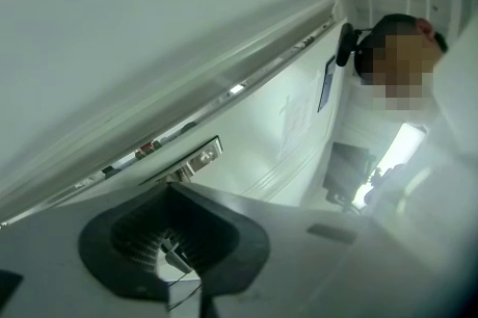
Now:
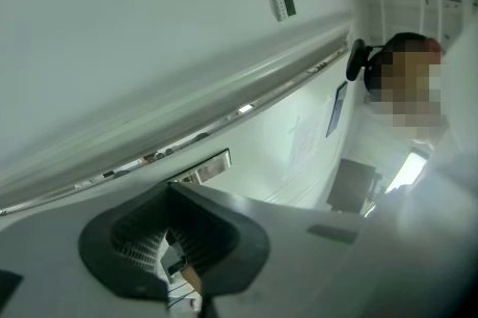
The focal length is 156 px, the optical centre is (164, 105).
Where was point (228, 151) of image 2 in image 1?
[218, 138]
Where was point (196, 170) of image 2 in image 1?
[188, 161]
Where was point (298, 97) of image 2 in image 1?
[288, 74]
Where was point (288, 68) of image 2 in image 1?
[274, 45]
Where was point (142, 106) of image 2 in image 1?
[125, 101]
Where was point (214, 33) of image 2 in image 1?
[192, 16]
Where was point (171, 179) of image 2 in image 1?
[164, 173]
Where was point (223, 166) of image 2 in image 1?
[215, 153]
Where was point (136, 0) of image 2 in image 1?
out of view
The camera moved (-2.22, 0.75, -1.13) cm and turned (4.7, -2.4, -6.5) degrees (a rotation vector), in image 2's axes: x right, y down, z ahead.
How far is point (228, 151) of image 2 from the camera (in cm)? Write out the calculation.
Match in image 1: (218, 138)
Lens distortion: small
Corrected for the turn = (218, 138) rotated by (-4.7, 2.4, 6.5) degrees = (222, 159)
Disparity in y = 159 - 151 = 8 px, too small to triangulate
Depth ≈ 39.3 cm
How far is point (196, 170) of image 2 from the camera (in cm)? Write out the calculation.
Match in image 1: (188, 161)
Lens distortion: small
Corrected for the turn = (188, 161) rotated by (-4.7, 2.4, 6.5) degrees = (188, 179)
Disparity in y = 179 - 170 = 9 px, too small to triangulate
Depth ≈ 37.8 cm
